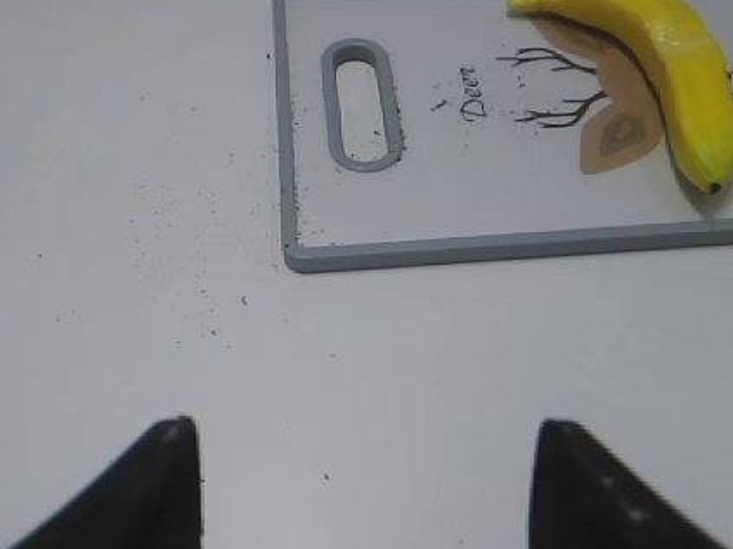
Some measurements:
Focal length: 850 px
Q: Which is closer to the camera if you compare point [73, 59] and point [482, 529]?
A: point [482, 529]
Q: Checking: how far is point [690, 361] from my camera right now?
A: around 38.6 cm
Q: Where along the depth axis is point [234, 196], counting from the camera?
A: around 45.6 cm
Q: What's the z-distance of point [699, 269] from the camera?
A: around 41.6 cm
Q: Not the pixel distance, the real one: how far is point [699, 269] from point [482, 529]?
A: around 17.1 cm
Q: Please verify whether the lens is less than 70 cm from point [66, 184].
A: yep
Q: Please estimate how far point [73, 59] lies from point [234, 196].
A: around 16.4 cm
